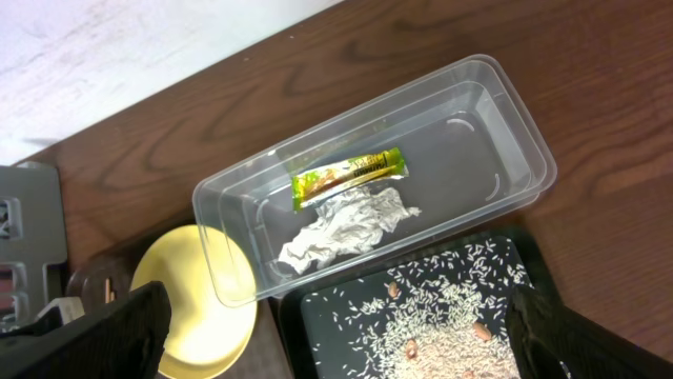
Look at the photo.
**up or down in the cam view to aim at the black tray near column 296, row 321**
down

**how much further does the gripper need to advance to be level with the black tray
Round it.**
9 in

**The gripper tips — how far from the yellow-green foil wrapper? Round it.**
12 in

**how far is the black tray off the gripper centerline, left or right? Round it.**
left: 2 in

